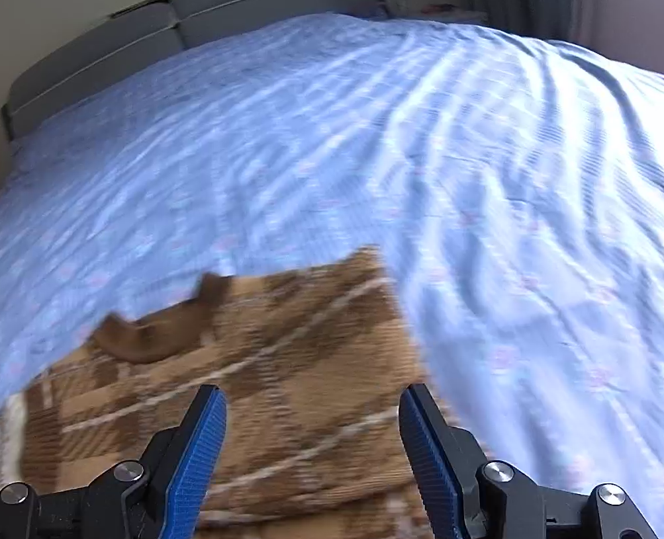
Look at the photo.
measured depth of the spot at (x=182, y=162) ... 576 mm.
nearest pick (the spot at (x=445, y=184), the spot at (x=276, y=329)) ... The spot at (x=276, y=329).
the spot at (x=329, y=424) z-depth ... 214 mm.
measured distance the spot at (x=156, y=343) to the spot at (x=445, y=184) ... 299 mm.
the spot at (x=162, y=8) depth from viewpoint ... 1470 mm.
